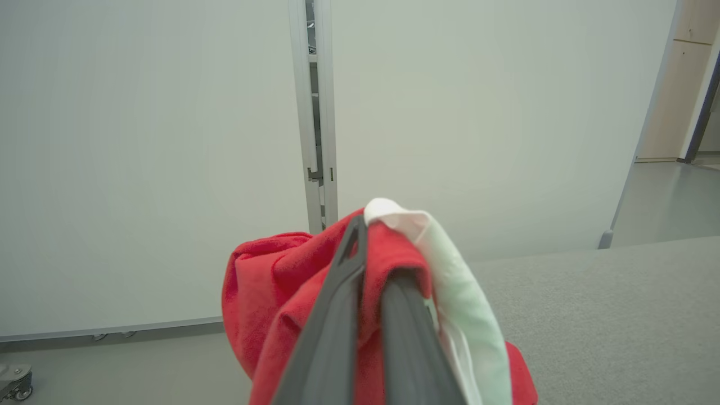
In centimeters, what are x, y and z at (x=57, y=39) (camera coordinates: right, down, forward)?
(-60.8, -32.8, 51.8)

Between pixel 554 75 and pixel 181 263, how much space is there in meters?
1.123

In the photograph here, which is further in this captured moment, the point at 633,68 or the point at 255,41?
the point at 633,68

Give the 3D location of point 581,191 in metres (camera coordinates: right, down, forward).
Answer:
(0.721, -0.031, 0.880)

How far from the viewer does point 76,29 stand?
20.42 inches

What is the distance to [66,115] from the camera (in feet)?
1.869

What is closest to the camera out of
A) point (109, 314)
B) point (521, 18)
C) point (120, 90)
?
point (120, 90)

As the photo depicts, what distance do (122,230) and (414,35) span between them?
858 mm

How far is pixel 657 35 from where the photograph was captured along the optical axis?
2.431 feet

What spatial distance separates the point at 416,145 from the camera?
28.79 inches

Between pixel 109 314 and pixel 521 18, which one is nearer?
pixel 521 18

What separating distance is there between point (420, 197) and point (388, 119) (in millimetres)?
238

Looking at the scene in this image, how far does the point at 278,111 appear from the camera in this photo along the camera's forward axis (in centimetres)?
64.8

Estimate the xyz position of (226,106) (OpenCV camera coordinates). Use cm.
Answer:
(-30.0, -21.6, 62.3)

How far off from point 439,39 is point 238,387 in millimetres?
970

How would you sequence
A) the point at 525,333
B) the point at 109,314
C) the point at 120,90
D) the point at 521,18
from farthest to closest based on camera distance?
the point at 109,314
the point at 521,18
the point at 120,90
the point at 525,333

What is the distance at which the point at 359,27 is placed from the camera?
61.5 cm

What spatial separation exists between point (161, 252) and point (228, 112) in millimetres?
412

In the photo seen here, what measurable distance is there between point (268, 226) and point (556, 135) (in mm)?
862

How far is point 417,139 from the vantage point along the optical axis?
0.726m

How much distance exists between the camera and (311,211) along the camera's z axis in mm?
749

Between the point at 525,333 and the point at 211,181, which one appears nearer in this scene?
the point at 525,333

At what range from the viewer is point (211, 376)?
2.259ft
